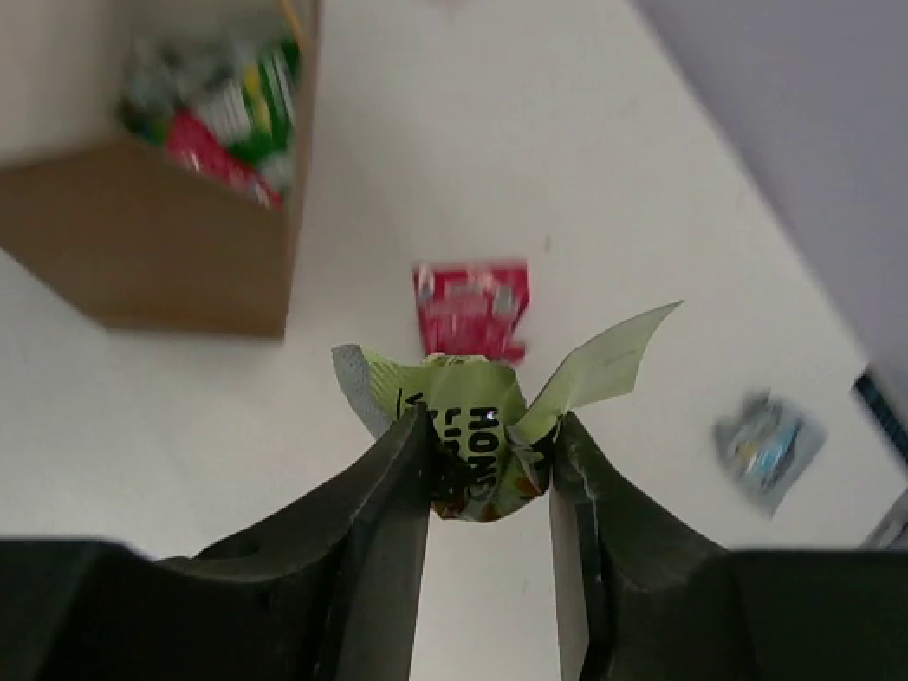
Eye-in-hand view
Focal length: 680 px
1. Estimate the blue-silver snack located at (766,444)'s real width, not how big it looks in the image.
roughly 8.3 centimetres
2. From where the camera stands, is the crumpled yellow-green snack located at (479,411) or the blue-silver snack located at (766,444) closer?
I'd say the crumpled yellow-green snack.
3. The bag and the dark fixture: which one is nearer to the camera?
I'd say the bag.
